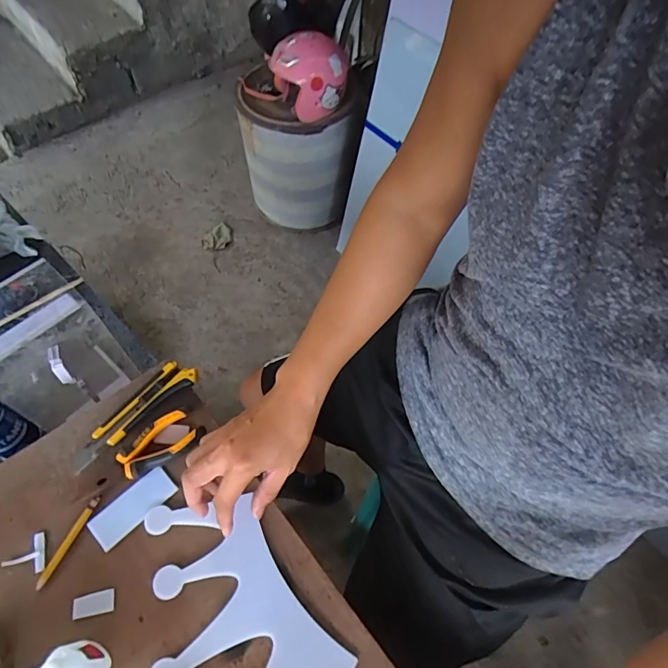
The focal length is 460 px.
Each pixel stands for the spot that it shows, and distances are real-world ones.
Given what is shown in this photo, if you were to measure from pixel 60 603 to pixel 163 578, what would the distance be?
0.104 meters

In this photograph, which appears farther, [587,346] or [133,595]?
[133,595]

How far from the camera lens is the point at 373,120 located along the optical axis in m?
1.370

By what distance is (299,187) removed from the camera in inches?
62.93

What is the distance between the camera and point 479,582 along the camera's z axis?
47.8cm

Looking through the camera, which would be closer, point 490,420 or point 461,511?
point 490,420

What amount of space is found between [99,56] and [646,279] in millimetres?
2262

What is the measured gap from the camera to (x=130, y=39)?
198.2cm

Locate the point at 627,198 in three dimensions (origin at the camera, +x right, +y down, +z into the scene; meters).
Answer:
(0.155, -0.071, 0.245)

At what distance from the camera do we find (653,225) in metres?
0.241

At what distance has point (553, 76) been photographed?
0.257m

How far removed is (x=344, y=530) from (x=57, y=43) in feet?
6.629

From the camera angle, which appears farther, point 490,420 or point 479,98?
point 490,420

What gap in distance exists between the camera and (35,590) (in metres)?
0.470

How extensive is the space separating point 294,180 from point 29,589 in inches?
53.45

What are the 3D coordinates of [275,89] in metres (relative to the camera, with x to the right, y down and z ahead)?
(-0.189, -0.791, 1.499)

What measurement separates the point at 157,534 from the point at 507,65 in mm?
527

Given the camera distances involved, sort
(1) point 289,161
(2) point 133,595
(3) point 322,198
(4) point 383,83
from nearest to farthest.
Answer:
(2) point 133,595 < (4) point 383,83 < (1) point 289,161 < (3) point 322,198

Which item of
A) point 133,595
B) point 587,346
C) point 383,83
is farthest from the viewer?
point 383,83

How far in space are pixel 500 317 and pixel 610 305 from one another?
10.3cm

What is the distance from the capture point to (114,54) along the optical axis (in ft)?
6.380

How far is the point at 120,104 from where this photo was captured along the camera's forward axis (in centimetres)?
208.4

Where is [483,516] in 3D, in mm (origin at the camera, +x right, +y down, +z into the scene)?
(151, 184, 467)
